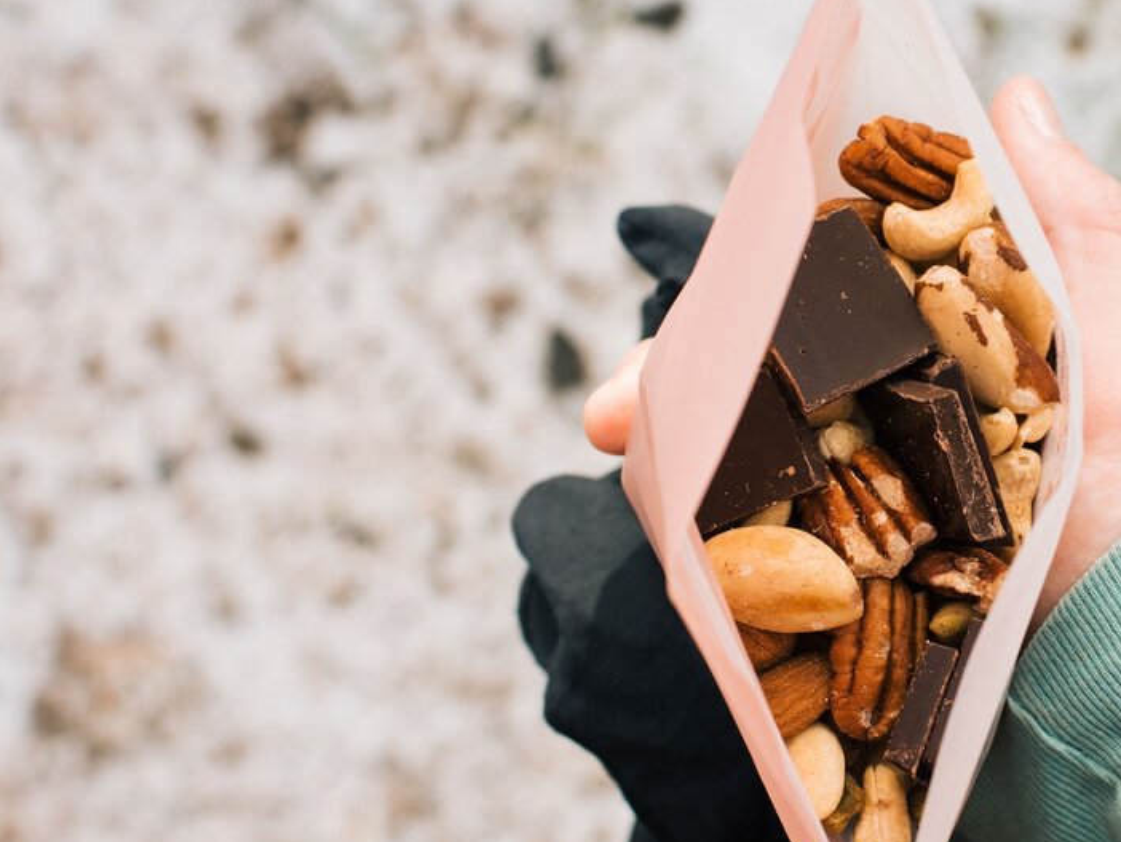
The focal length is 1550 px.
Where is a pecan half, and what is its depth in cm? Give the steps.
Location: (875, 659)
Opposite edges: (855, 737), (899, 580)
Size in pixels = sqrt((899 - 855)^2 + (737 - 580)^2) = 163 px
True size: about 2.9 cm
Distance from the camera = focal length * true size / size in pixels = 1550 * 2.9 / 163 = 27.6 cm
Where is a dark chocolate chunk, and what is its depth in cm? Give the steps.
Location: (845, 317)
Opposite edges: (831, 403), (858, 218)
Size in pixels = sqrt((858 - 831)^2 + (403 - 218)^2) = 187 px
True size: about 3.3 cm
Distance from the camera = focal length * true size / size in pixels = 1550 * 3.3 / 187 = 27.4 cm
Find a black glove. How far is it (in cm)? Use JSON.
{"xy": [655, 687], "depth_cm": 33.1}
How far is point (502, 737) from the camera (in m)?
0.477
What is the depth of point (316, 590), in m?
0.477
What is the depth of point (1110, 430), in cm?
32.1
